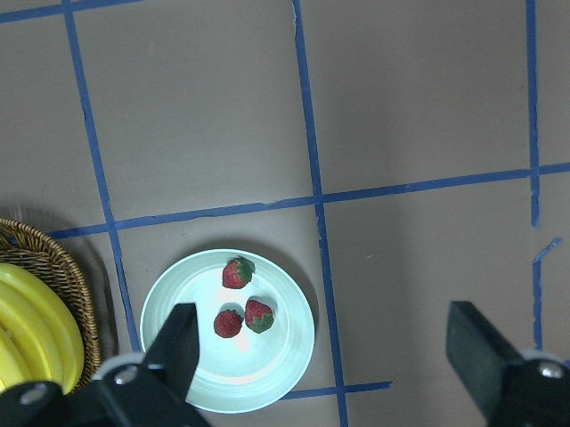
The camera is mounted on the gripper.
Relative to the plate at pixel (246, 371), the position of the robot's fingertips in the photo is higher.
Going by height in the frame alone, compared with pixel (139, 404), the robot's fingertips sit higher.
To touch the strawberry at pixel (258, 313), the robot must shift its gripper 0.054 m to the left, 0.133 m down and 0.276 m forward.
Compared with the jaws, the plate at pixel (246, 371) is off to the left.
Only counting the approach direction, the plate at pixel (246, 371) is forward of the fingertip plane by 0.298 m.
